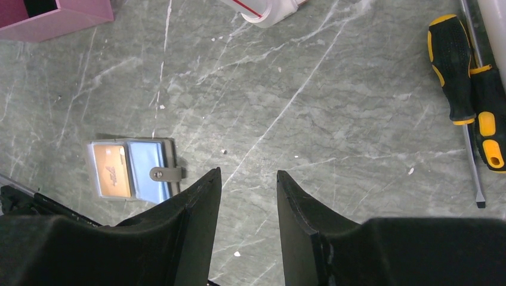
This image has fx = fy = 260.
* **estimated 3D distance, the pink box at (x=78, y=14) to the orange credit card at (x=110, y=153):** 19.5 cm.
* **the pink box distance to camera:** 32.8 cm.
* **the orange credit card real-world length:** 8.5 cm.
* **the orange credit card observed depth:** 39.9 cm.
